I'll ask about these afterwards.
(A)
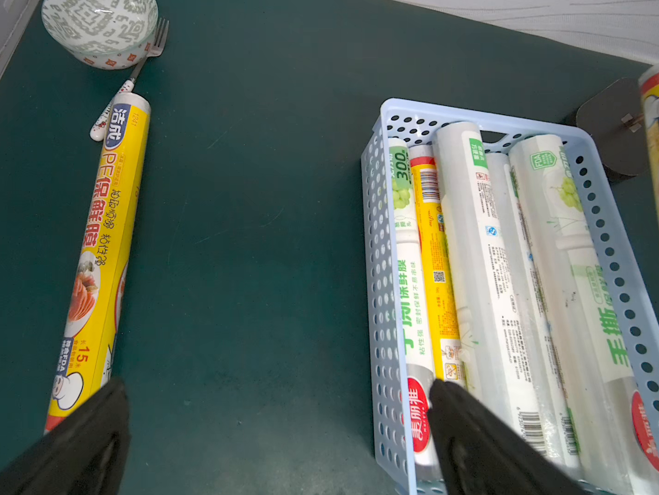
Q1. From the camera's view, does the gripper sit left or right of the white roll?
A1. left

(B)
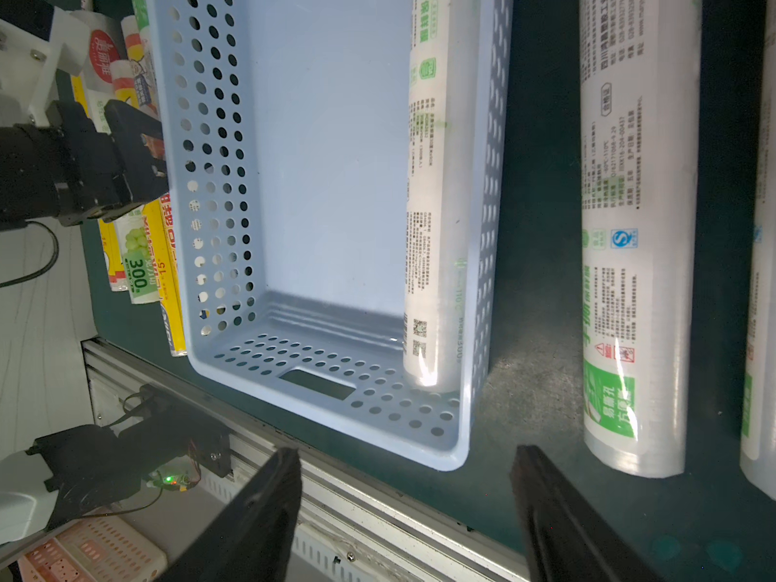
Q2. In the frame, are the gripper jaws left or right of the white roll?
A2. left

